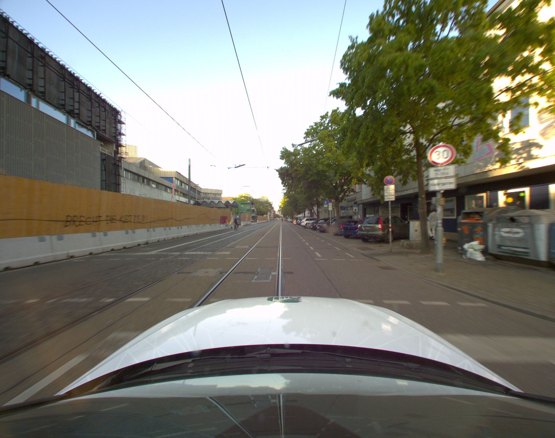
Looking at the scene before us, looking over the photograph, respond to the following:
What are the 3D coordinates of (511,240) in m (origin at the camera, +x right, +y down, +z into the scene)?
(6.84, 0.67, 6.18)

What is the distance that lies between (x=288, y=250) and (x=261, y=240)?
4829 millimetres

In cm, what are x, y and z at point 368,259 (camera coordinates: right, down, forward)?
(341, 162, 811)

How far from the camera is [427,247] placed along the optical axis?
986 cm

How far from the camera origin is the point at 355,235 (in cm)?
1504

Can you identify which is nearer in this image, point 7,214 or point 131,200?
point 7,214

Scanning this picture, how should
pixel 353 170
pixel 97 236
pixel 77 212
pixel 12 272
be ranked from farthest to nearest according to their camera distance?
pixel 353 170
pixel 97 236
pixel 77 212
pixel 12 272

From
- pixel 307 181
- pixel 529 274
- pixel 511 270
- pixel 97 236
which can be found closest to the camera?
pixel 529 274

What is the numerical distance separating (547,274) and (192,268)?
9513 millimetres

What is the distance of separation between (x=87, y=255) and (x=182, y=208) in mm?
9710

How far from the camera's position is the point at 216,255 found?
28.5 feet

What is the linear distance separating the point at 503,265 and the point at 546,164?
12.9 ft

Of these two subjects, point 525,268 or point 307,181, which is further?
point 307,181

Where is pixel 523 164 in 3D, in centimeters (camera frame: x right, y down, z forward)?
(887, -194, 759)

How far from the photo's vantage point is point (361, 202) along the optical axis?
23.4 m

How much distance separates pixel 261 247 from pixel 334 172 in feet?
39.5

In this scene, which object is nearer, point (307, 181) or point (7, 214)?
point (7, 214)

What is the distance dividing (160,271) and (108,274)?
133cm

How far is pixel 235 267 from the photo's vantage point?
6735 millimetres

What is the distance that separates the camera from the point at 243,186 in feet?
132

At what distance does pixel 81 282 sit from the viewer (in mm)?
5162

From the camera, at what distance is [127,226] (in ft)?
38.6

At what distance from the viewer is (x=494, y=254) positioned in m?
6.76
